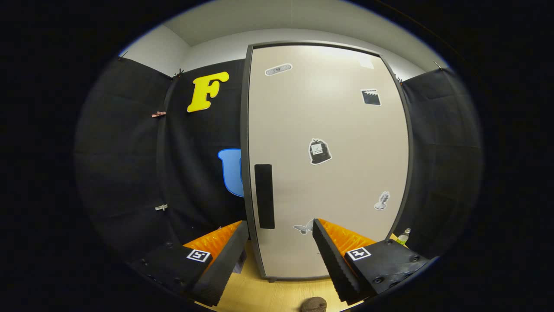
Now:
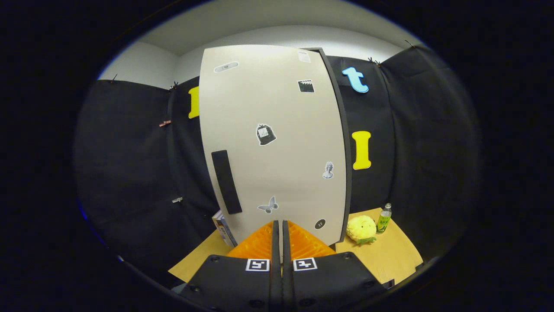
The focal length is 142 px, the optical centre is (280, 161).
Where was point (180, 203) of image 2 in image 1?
[164, 211]
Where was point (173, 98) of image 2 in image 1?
[174, 86]
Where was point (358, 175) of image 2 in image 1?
hidden
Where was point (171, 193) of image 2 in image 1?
[154, 199]
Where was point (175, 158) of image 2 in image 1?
[163, 158]
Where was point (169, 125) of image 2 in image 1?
[163, 117]
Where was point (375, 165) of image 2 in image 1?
hidden
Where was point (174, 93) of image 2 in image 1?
[177, 81]
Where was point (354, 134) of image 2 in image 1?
hidden
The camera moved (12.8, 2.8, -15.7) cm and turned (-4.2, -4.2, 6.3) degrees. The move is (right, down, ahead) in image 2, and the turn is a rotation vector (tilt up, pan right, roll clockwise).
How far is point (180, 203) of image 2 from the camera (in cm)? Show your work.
In image 1: (164, 211)
Lens distortion: too large to triangulate
Depth by eye ≈ 91.9 cm
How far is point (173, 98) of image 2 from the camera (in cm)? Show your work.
In image 1: (174, 86)
Lens distortion: too large to triangulate
Depth by eye ≈ 85.1 cm
